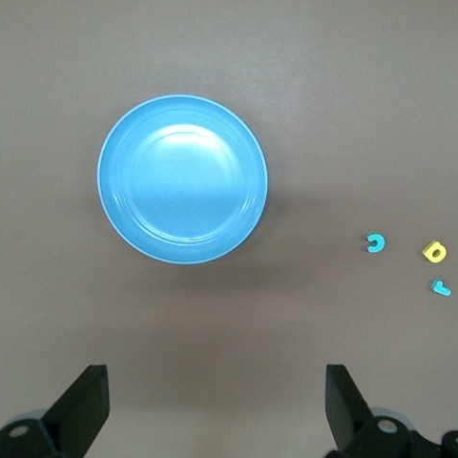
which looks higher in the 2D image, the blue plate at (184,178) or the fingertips The blue plate at (184,178).
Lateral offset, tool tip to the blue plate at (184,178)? Left: 6.0cm.
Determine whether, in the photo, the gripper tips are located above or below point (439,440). Above.
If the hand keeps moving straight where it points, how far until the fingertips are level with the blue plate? Approx. 29.9cm.
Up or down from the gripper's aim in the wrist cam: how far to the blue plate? Up: 10.3cm.
